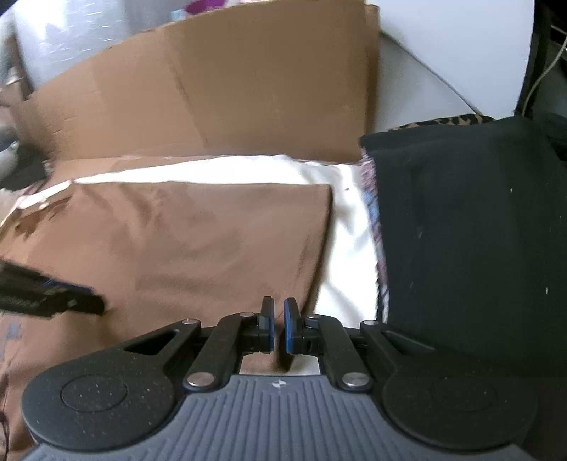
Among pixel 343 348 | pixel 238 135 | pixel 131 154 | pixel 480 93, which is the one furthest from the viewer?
pixel 131 154

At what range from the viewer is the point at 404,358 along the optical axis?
0.06 m

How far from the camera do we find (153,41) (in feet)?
0.80

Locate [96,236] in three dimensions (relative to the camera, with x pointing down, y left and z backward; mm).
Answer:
(-7, 235, -270)

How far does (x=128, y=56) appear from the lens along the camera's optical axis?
10.42 inches

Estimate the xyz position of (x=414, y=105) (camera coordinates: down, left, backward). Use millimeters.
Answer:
(-171, -165, -267)

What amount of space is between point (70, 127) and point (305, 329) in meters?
0.65

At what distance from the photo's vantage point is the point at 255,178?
0.30 m

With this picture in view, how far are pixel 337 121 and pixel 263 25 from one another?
0.14 metres

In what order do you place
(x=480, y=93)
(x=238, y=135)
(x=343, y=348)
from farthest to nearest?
(x=238, y=135) → (x=480, y=93) → (x=343, y=348)

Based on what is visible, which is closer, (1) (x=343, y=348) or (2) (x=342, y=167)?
(1) (x=343, y=348)

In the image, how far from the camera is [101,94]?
331 mm

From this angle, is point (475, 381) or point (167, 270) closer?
point (475, 381)

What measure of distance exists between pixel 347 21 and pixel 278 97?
0.413 feet

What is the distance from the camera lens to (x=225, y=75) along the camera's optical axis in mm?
267

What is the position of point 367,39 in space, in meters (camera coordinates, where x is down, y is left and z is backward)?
(-0.205, -0.085, -0.197)

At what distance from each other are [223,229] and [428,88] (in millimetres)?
293

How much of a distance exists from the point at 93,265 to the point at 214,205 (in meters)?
0.16

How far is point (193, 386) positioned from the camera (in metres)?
0.05

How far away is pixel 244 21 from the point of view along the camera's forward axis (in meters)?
0.20

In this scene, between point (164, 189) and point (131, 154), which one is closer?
point (164, 189)

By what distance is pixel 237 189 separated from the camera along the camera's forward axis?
0.28m

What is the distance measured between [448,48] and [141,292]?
0.41 m
